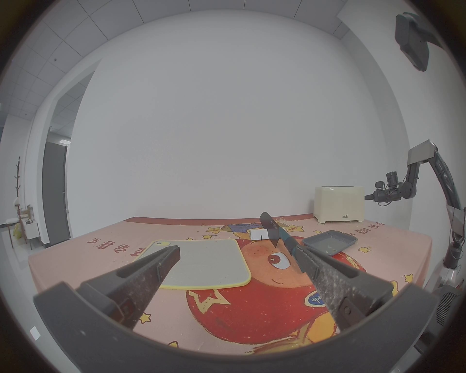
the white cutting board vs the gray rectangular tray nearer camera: the white cutting board
